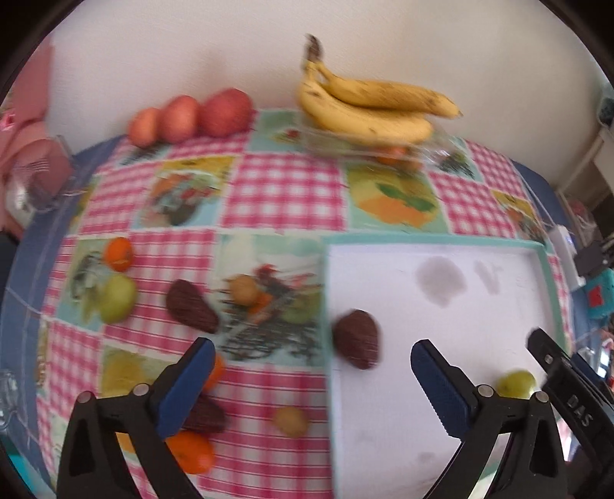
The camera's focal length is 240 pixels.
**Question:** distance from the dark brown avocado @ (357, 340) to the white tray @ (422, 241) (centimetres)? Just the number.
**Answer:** 10.5

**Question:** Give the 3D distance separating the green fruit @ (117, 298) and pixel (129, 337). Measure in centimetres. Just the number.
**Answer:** 4.2

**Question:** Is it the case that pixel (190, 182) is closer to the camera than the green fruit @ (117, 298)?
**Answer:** no

